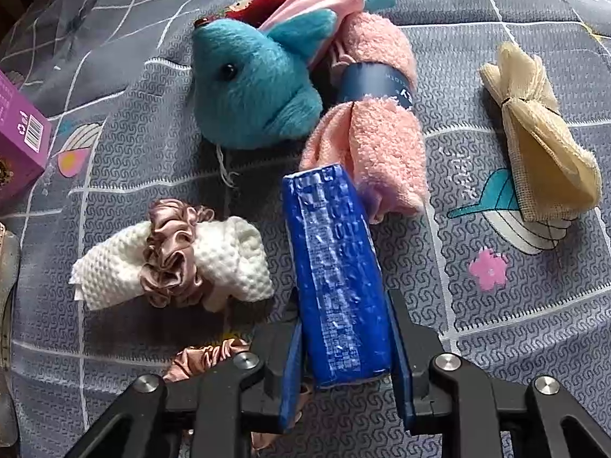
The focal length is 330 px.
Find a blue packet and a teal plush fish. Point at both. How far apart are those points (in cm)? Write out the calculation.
Blue packet: at (339, 271), depth ≈ 10.3 cm
Teal plush fish: at (253, 83), depth ≈ 14.1 cm
Offset in the image plane ≈ 8.7 cm
Depth offset = 14.1 - 10.3 = 3.8 cm
Straight-line distance = √(offset in the image plane² + depth offset²) = √(8.7² + 3.8²) = 9.5 cm
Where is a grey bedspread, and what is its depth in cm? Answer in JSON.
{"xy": [590, 265], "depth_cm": 14.3}
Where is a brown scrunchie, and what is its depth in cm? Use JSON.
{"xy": [174, 265], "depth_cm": 12.4}
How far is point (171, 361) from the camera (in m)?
0.138
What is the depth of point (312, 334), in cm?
9.4
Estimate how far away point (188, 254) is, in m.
0.126
